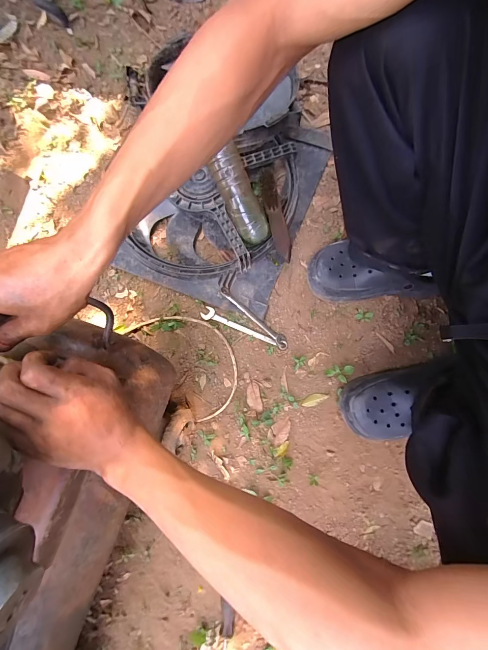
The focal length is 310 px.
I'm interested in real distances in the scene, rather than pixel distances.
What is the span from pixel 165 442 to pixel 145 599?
294mm

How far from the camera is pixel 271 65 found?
0.26 m

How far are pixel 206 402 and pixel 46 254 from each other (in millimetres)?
438

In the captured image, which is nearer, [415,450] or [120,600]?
[415,450]

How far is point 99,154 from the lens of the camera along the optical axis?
29.45 inches

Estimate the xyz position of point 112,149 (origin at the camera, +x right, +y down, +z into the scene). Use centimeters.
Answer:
(-31.5, -42.0, 75.6)

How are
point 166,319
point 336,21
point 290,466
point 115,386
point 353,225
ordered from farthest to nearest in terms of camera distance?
point 166,319 > point 290,466 > point 353,225 > point 115,386 > point 336,21

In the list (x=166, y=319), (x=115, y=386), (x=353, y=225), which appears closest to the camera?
(x=115, y=386)

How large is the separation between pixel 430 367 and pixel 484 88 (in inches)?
15.88

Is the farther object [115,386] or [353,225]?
[353,225]

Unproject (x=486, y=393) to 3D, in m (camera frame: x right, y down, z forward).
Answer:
(0.226, 0.064, 0.291)

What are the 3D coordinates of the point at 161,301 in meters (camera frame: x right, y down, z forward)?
(-0.175, -0.049, 0.669)

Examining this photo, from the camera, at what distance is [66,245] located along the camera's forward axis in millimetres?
239

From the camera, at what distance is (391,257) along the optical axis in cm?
52.0

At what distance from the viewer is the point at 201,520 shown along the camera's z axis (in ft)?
0.75

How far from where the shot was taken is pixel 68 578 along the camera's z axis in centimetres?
34.3

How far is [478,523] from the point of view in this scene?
0.673 ft

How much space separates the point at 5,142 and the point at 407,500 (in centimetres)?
116.0

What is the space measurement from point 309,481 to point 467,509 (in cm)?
39.5

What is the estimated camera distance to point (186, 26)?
2.786 feet

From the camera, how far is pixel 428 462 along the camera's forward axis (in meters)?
0.26

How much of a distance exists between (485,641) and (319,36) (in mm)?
370

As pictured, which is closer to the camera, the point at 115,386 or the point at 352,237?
the point at 115,386
